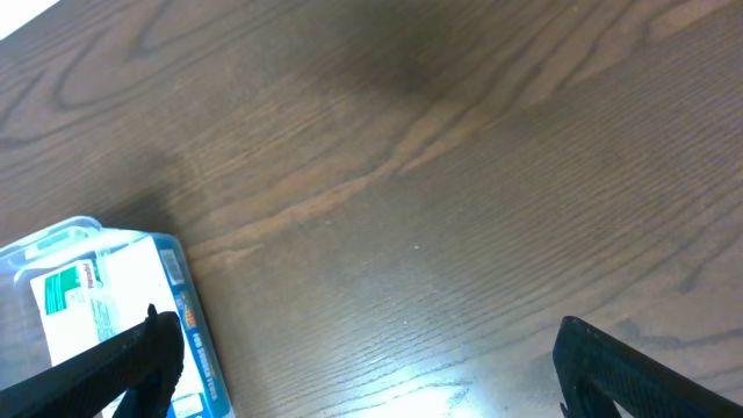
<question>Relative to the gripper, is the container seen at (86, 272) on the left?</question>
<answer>yes</answer>
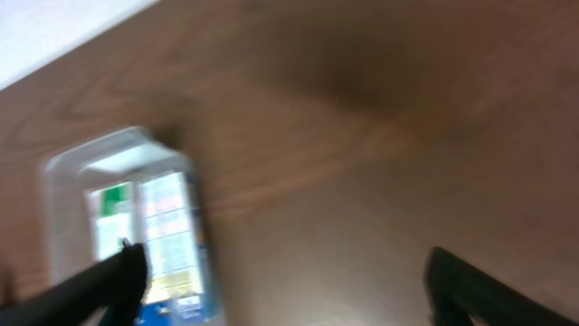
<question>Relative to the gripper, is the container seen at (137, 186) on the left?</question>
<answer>yes</answer>
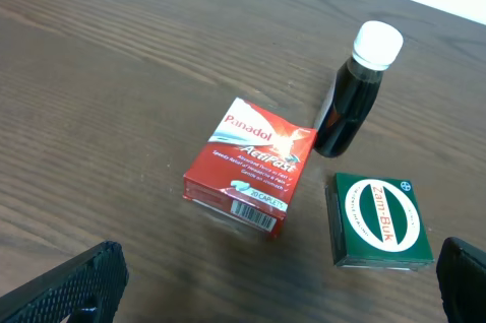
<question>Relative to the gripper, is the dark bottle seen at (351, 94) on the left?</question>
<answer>no</answer>
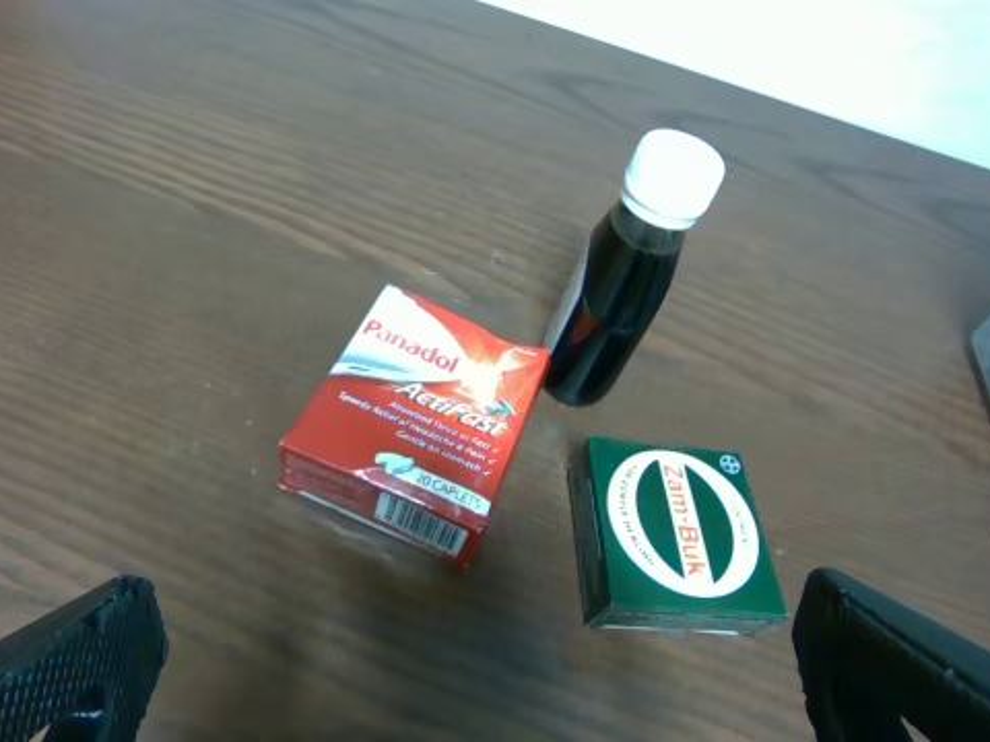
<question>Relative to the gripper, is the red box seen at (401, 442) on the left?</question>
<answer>yes</answer>
